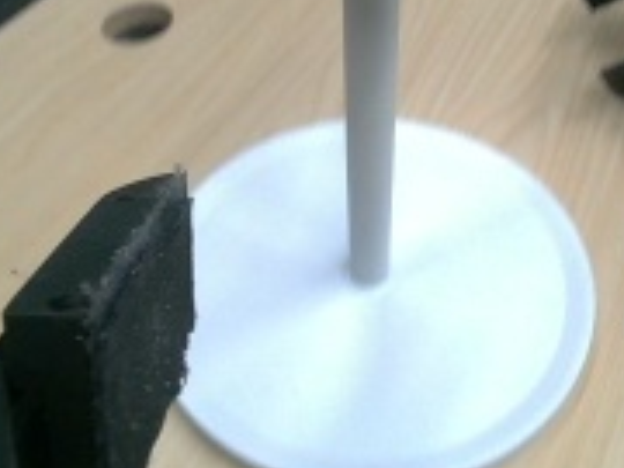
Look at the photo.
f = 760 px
What distance is there between the surface at (494, 310) and the surface at (334, 143)?
Options: 207 millimetres | 324 millimetres | 132 millimetres
132 millimetres

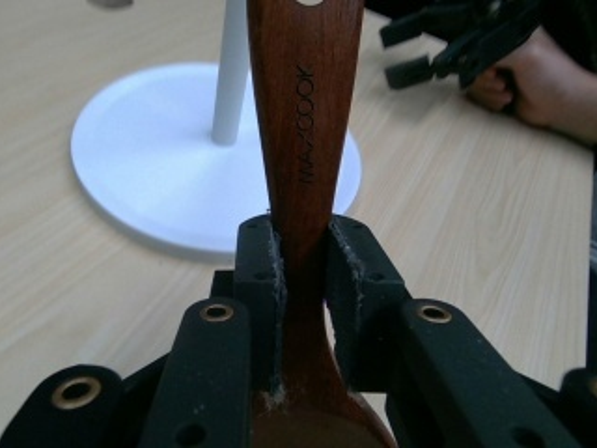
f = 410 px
What distance is there between the surface at (383, 226) and the surface at (297, 210)?
Options: 92 millimetres | 138 millimetres | 207 millimetres
207 millimetres

